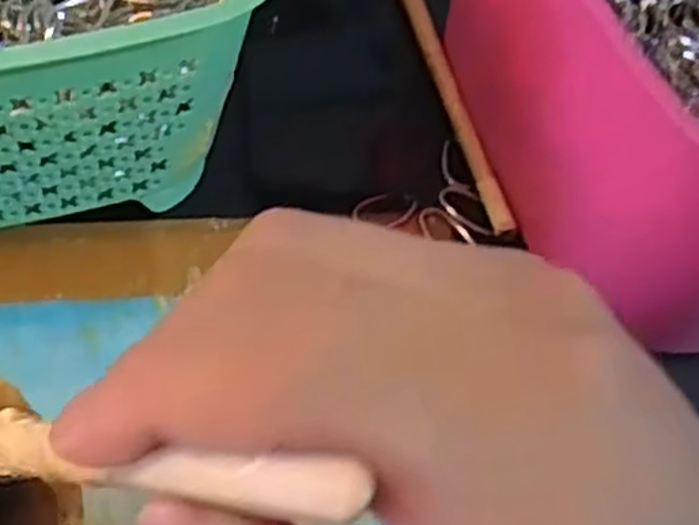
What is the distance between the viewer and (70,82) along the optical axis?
1.016ft

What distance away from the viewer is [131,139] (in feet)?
1.154

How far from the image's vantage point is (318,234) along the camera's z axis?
147 mm

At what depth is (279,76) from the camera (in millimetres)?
582

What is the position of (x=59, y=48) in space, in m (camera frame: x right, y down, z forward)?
(-0.099, -0.073, 0.302)

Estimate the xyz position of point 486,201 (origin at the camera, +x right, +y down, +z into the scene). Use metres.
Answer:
(0.061, -0.027, 0.443)

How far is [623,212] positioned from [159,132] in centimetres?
17.7

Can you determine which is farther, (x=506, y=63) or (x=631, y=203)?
(x=506, y=63)

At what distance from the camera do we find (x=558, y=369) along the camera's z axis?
13.2 cm

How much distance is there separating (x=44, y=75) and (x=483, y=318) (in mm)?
218

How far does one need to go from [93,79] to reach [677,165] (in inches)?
7.75

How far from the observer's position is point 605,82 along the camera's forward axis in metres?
0.349

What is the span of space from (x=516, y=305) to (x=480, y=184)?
1.012ft

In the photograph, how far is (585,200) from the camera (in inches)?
14.73

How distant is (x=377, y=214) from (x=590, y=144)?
0.333 feet

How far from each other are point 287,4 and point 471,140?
0.588 ft

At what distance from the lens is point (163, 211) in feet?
1.335

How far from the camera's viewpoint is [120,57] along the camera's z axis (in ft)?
1.028

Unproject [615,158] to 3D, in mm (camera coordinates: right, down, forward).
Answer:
(92, -36, 351)
